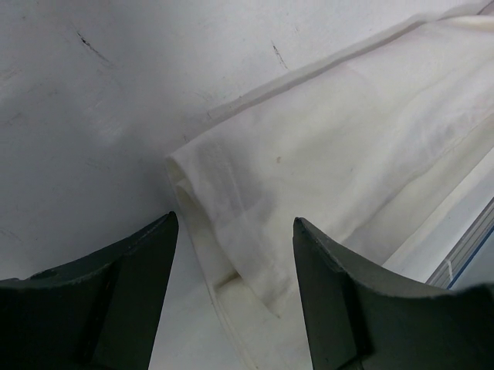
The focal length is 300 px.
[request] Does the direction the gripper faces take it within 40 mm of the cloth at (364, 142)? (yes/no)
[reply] No
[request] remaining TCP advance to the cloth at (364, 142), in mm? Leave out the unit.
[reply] 72
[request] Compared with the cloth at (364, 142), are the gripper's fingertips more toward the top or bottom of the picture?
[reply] Bottom
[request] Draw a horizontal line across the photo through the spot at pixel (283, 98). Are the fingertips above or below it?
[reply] Below
